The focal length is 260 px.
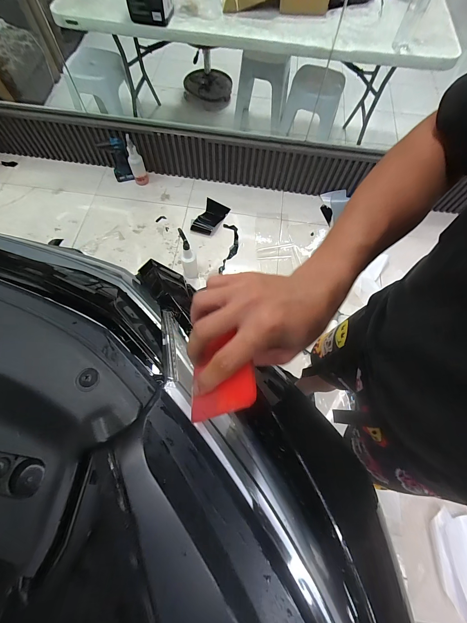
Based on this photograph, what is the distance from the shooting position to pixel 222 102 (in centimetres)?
207.8

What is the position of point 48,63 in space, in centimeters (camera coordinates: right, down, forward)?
(-136.0, -182.3, 192.9)

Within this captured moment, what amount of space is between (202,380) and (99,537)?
0.456ft

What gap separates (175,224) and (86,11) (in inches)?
37.55

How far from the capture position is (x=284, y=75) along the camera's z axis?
1.689 metres

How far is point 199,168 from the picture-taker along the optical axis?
171.0 centimetres

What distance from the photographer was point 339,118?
1.733 metres

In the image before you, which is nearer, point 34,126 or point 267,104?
point 34,126

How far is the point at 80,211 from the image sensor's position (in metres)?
1.606

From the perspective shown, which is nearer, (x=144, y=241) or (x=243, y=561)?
(x=243, y=561)

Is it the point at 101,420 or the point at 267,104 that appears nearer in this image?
the point at 101,420

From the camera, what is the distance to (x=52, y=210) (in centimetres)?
162.9

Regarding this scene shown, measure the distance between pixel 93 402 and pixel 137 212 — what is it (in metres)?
1.632

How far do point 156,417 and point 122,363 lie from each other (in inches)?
2.59

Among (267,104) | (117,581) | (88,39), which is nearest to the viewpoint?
(117,581)

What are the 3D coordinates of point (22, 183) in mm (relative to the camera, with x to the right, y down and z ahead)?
(-1341, -812, 1671)

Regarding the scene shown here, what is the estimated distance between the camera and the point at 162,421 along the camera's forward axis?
0.805 ft

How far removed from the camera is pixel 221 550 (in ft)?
0.668

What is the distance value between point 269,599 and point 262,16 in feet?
5.889

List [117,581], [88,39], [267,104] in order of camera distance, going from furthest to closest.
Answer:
[267,104] → [88,39] → [117,581]

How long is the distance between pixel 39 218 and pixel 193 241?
0.965 m

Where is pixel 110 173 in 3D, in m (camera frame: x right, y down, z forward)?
(-0.799, -0.901, 1.714)

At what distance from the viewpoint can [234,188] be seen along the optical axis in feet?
5.748
